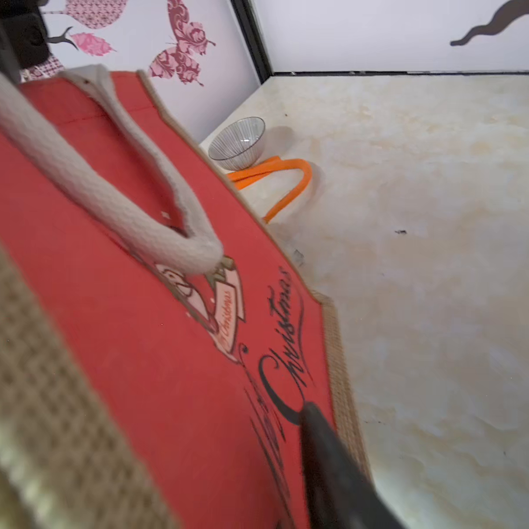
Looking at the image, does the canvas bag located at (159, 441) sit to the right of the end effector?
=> no
